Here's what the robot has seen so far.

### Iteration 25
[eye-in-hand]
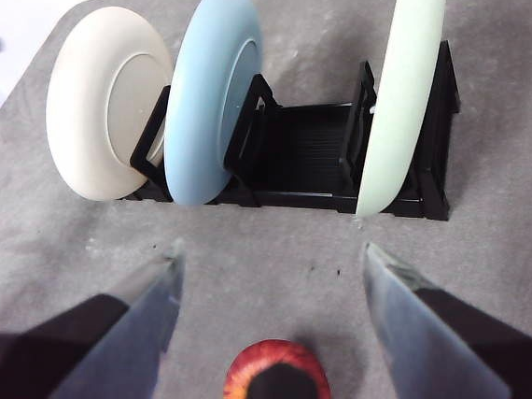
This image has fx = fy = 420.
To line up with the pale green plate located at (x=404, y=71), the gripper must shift right.

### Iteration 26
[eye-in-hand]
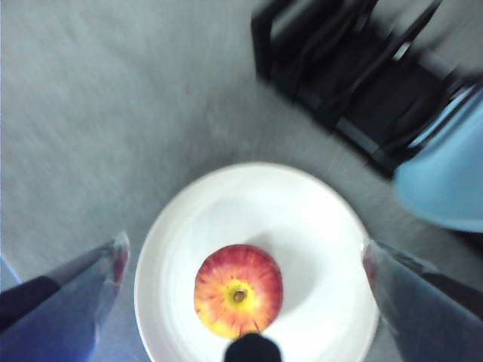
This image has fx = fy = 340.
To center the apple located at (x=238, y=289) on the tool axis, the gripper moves 1 cm to the left and 8 cm down.
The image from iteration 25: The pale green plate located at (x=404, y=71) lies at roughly 21 cm from the camera.
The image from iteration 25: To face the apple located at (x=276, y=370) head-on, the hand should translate 0 cm to the right and 15 cm down.
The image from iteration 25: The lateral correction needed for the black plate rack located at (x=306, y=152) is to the right.
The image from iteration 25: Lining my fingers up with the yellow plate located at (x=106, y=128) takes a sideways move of 16 cm to the left.
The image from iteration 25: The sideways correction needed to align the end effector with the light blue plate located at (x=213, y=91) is 4 cm to the left.
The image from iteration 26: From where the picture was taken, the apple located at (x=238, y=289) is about 24 cm away.
